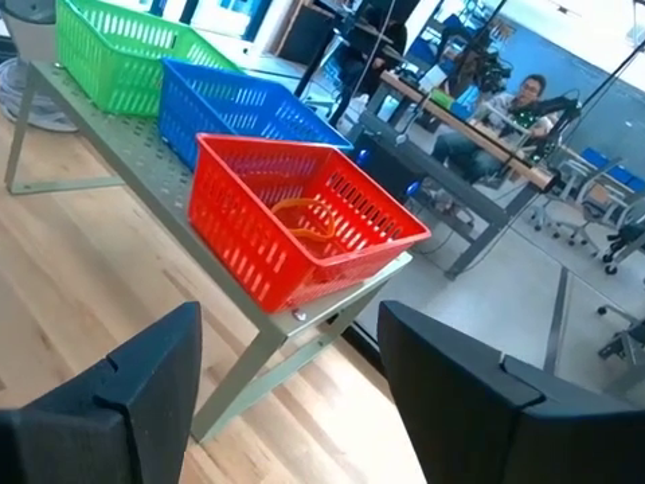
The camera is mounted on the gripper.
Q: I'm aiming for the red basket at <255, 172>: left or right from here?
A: left
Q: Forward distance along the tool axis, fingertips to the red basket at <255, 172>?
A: 21 cm
